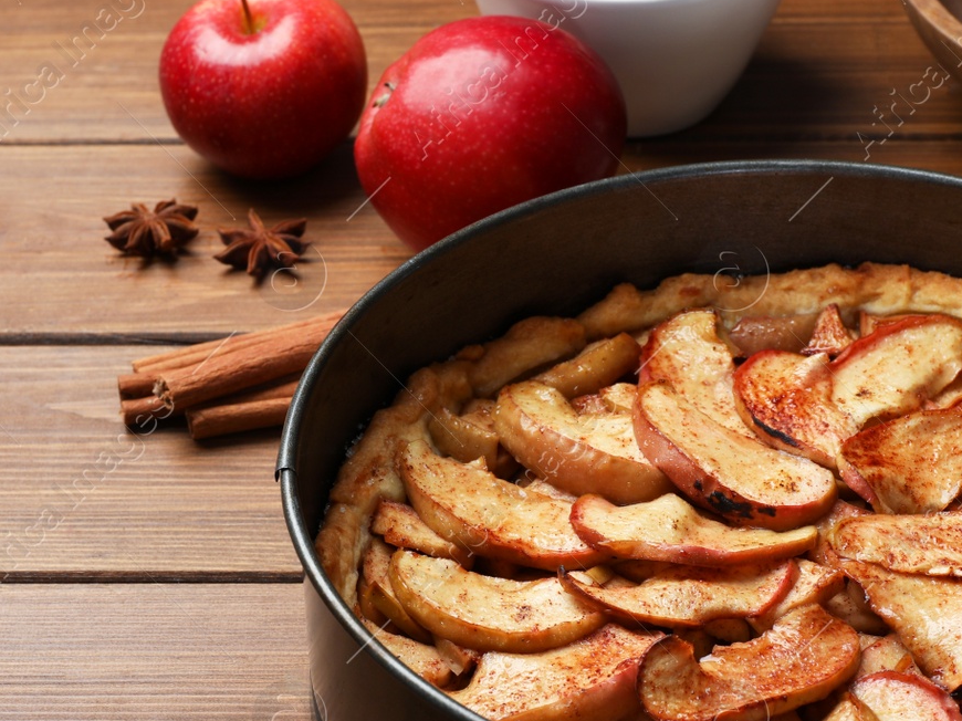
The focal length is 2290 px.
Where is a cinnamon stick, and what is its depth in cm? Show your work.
Position in the image: (216, 345)
Edge pixels: (133, 368), (343, 313)
Size in pixels = √((343 − 133)² + (368 − 313)²) = 217 px
Physical size ≈ 6.4 cm
Distance from the camera = focal length × physical size ÷ size in pixels = 2290 × 6.4 ÷ 217 = 67.5 cm
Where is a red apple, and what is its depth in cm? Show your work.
Position in the image: (484, 126)
Edge pixels: (357, 175), (613, 76)
Size in pixels = √((613 − 357)² + (175 − 76)²) = 274 px
Physical size ≈ 8.0 cm
Distance from the camera = focal length × physical size ÷ size in pixels = 2290 × 8.0 ÷ 274 = 66.9 cm
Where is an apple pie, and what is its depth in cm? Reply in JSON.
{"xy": [826, 540], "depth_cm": 55.9}
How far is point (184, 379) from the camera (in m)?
0.66
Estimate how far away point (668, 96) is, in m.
0.74
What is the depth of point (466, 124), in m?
0.67
